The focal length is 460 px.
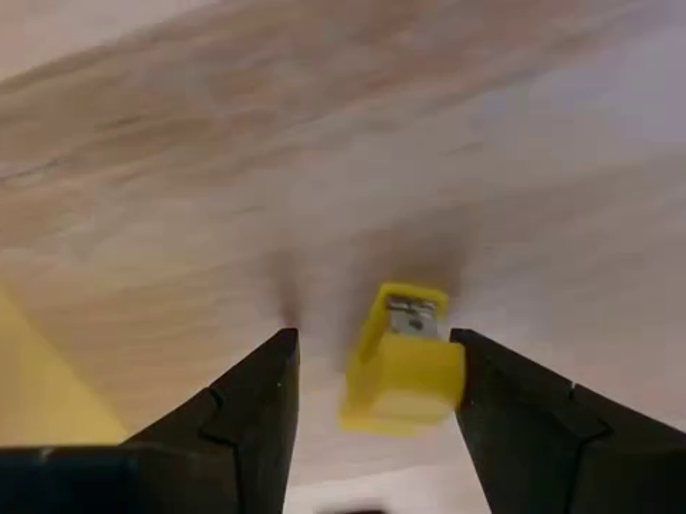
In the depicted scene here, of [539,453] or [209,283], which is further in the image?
[209,283]

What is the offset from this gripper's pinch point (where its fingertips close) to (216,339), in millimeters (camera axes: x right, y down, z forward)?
(-39, 1, 8)

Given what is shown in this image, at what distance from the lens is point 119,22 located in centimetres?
7.3

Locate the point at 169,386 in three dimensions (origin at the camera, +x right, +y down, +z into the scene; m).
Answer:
(-0.049, 0.036, 0.128)

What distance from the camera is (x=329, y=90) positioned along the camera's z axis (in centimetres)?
8.1

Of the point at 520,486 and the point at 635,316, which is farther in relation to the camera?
the point at 635,316

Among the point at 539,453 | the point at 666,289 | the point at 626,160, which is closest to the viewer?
the point at 539,453

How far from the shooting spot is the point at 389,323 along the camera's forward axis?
10.2cm

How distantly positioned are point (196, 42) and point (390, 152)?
0.039 m

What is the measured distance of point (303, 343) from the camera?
11.9 centimetres

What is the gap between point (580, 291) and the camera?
0.111 metres

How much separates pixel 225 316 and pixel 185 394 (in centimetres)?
3.5

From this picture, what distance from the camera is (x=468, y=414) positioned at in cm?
9.3

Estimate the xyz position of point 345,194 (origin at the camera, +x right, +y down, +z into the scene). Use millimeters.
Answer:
(0, -12, 93)

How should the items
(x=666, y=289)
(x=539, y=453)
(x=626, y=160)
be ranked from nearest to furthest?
(x=539, y=453), (x=626, y=160), (x=666, y=289)

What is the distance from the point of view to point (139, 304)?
109 millimetres

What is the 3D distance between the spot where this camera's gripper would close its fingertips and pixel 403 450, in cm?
6.1

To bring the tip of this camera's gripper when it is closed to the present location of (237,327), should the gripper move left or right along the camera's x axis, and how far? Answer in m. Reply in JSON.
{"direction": "left", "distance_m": 0.033}

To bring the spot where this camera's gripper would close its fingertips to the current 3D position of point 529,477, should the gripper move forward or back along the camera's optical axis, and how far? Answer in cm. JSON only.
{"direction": "back", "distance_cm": 3.8}

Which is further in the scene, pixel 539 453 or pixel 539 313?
pixel 539 313

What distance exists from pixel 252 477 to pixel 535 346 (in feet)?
0.278

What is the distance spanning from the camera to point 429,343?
9.5 centimetres

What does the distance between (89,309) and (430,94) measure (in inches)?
3.61

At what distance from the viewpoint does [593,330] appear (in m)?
0.119

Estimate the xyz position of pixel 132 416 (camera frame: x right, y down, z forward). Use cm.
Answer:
(-6.3, 4.7, 13.4)

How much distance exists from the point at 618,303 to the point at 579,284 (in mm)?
13
